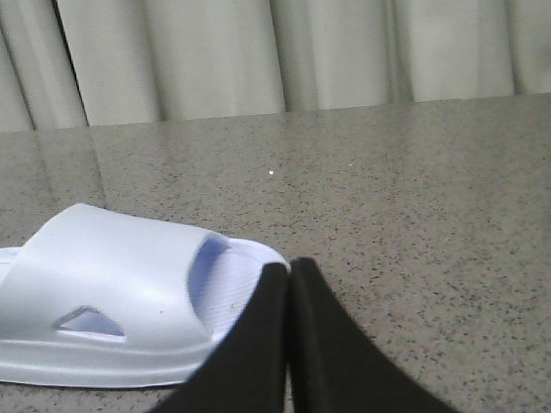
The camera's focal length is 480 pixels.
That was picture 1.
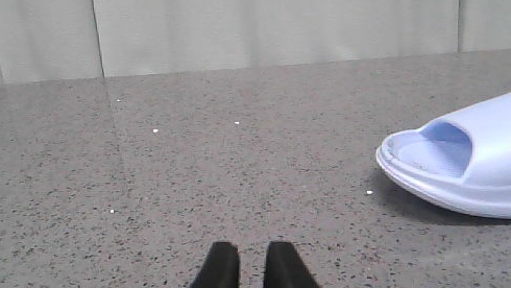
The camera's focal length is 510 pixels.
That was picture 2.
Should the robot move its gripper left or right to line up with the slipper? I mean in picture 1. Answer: Left
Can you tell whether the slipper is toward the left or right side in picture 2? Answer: Right
